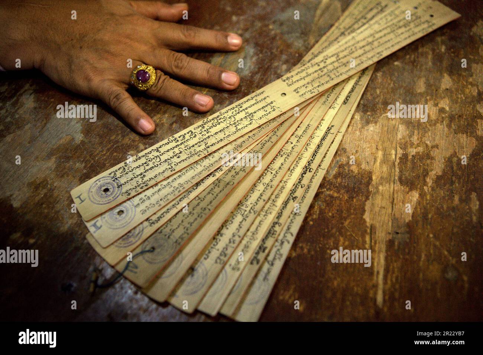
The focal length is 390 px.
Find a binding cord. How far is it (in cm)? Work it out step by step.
Position in the image: (119, 274)
Edges: (93, 288), (154, 248)
Size in the image = sqrt((154 - 93)**2 + (288 - 248)**2) = 73 px
Actual size ~ 6.3 cm
Distance from the camera = focal length * actual size / size in the image = 390 * 6.3 / 73 = 33.7 cm
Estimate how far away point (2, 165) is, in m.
0.40
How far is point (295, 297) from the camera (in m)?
0.34
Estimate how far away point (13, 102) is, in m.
0.45
